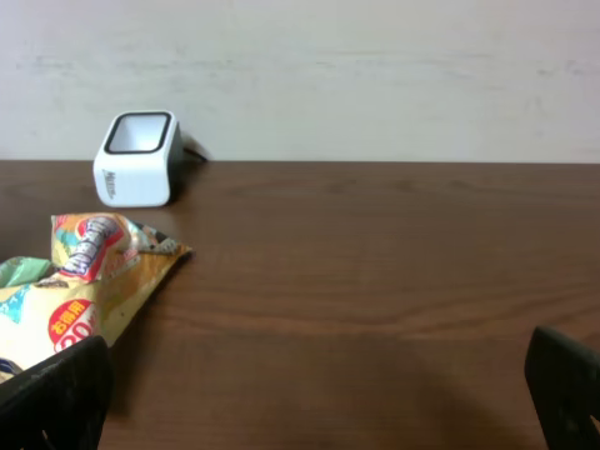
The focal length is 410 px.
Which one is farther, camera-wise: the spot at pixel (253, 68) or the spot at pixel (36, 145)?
the spot at pixel (36, 145)
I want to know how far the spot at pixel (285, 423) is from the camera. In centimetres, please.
25.7cm
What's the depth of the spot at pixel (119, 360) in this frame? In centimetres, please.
30.5cm
